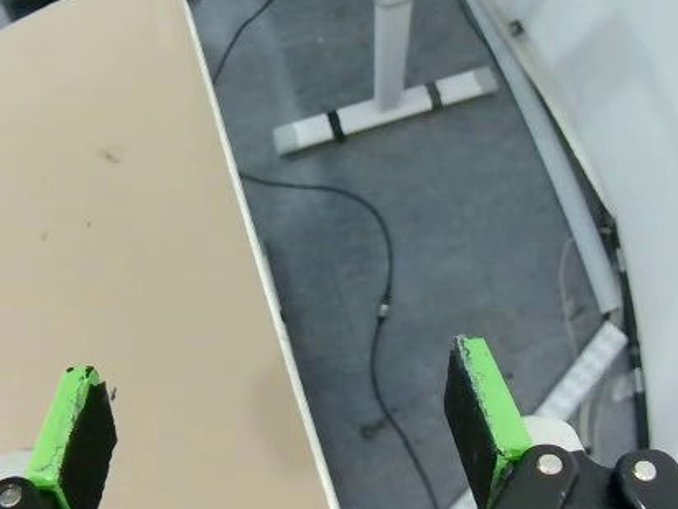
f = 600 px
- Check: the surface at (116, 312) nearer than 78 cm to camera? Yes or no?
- yes
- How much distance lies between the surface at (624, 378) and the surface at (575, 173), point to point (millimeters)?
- approx. 481 mm
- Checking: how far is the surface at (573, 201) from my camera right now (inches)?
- approx. 51.1 in
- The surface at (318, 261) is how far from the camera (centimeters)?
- approx. 131.2 cm
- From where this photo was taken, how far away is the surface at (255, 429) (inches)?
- approx. 13.4 in
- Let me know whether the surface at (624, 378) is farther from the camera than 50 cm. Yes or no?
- yes
